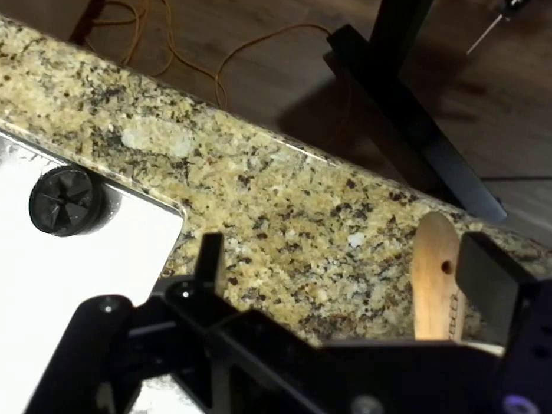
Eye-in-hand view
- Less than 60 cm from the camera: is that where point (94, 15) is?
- No.
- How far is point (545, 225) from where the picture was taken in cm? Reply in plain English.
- Seen from the camera, point (545, 225) lies at a depth of 116.7 cm.
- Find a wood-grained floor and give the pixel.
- (526, 129)
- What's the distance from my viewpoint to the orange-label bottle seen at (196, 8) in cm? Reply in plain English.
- I don't see the orange-label bottle anywhere in the frame.
